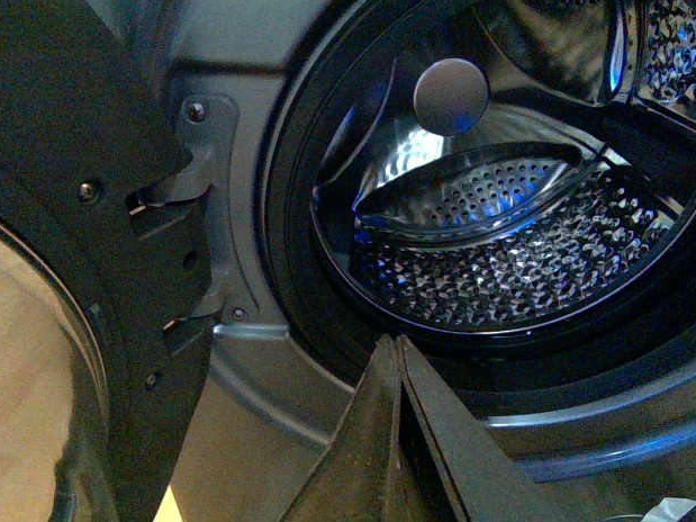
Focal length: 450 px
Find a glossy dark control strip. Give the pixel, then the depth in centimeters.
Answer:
Not in the image
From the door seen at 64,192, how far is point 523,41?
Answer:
64.5 cm
